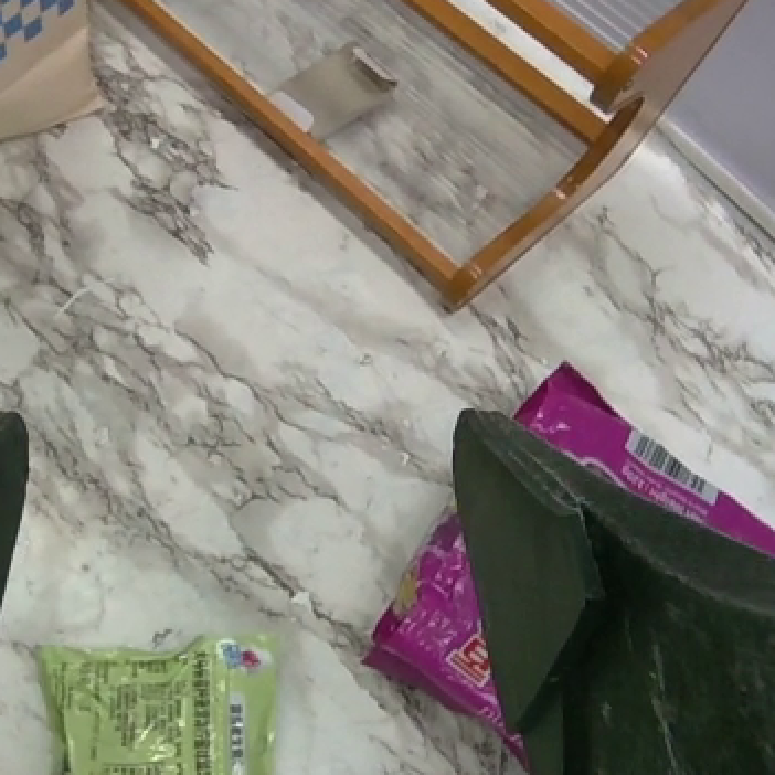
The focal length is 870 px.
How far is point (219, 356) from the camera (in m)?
0.459
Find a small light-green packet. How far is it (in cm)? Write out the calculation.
Position in the image: (166, 734)
Endpoints: (58, 739), (272, 739)
Size in the image = 272 - 58 = 214 px
True size ≈ 8.7 cm
Depth = focal length · true size / size in the image = 870 · 8.7 / 214 = 35.4 cm
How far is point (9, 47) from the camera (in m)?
0.420
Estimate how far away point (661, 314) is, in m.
0.523
